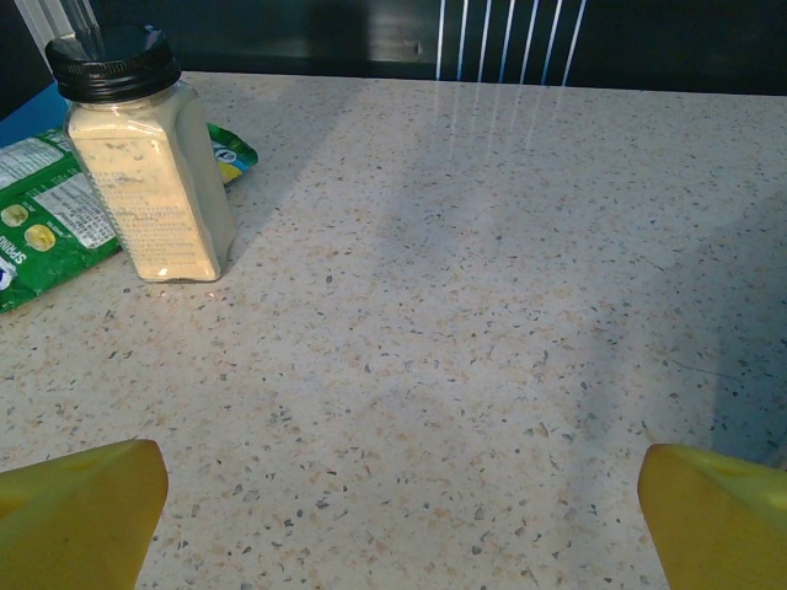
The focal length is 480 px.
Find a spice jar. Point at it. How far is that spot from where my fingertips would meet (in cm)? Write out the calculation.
Where the fingertips would meet: at (400, 470), depth ≈ 9.3 cm
Spice jar: at (145, 160), depth ≈ 18.5 cm
Ahead = object depth - fingertip depth = 18.5 - 9.3 = 9.2 cm
Right of the fingertips ≈ -9.8 cm
Down from the fingertips ≈ -8.6 cm
Total distance = √(ahead² + right² + down²) = √(9.2² + (-9.8)² + (-8.6)²) = 16.0 cm
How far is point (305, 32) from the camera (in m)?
0.411
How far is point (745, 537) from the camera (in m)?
0.066
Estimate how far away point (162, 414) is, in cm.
18.7
